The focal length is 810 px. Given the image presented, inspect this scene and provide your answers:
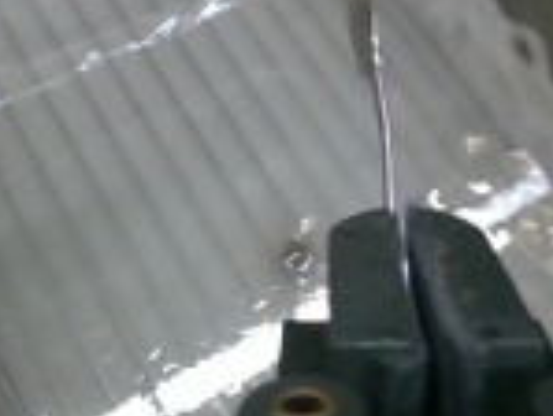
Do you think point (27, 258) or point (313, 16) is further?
point (313, 16)

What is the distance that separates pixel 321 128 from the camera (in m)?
0.227

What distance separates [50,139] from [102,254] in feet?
0.122

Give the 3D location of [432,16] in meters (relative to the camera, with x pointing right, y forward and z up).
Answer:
(0.048, 0.246, 0.059)

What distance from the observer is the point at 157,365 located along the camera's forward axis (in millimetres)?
195

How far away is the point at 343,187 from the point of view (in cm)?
21.9

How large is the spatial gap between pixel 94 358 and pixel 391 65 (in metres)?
0.119

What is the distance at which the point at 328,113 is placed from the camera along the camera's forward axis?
0.229 metres

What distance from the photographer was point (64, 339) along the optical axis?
0.197 metres

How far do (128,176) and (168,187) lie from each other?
1.1 centimetres

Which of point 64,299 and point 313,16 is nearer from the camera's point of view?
point 64,299

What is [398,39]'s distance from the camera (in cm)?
24.3

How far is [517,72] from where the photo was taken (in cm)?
22.7

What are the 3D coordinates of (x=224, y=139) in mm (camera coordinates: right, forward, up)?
(-14, 224, 19)

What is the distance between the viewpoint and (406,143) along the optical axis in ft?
0.743

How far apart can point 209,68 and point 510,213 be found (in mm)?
95

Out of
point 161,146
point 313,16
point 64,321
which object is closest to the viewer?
point 64,321
